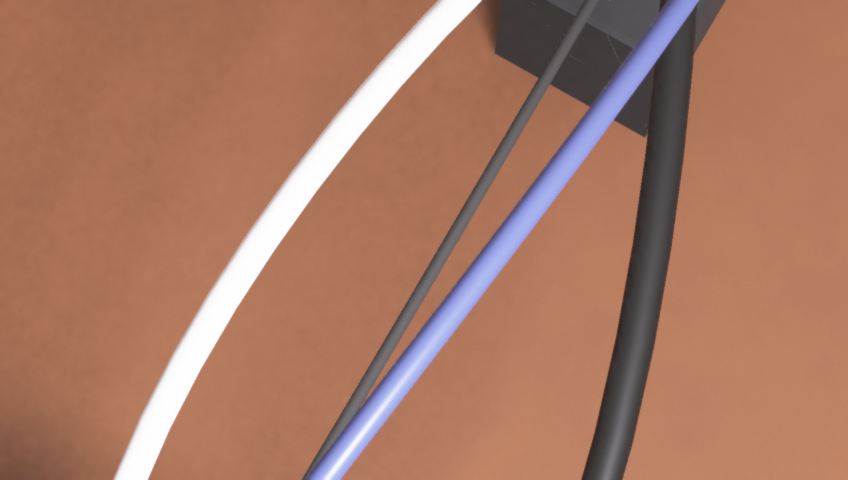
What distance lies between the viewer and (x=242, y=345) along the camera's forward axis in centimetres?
83.5

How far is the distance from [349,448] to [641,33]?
0.310 metres

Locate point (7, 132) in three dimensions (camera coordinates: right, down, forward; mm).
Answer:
(-156, -40, 854)

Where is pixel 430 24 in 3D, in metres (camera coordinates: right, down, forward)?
(0.002, -0.062, 0.660)

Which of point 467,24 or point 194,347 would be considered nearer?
point 194,347

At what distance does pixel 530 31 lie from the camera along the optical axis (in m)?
0.823

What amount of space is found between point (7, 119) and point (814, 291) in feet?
1.008

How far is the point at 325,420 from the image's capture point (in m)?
0.828

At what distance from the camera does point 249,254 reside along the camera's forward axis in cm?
64.0

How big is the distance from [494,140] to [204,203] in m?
0.111

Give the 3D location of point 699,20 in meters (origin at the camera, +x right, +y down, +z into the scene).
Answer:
(0.095, -0.076, 0.787)

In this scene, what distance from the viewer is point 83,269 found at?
2.758 feet

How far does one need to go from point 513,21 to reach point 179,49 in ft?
0.431

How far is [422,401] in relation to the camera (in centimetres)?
83.1

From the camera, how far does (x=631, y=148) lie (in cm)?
85.8

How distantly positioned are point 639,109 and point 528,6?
0.205 feet

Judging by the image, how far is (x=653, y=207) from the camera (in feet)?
2.088

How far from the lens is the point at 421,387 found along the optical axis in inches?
32.77

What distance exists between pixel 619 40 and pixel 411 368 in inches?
11.68

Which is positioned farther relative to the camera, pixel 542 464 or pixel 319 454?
pixel 542 464

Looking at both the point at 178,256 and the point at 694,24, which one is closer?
the point at 694,24
